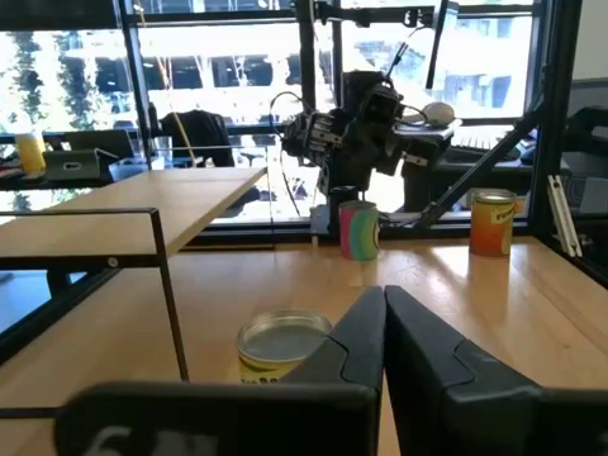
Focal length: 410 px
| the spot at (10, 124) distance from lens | 339 centimetres |
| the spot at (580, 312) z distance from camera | 46 centimetres |
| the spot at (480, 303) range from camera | 50 centimetres |
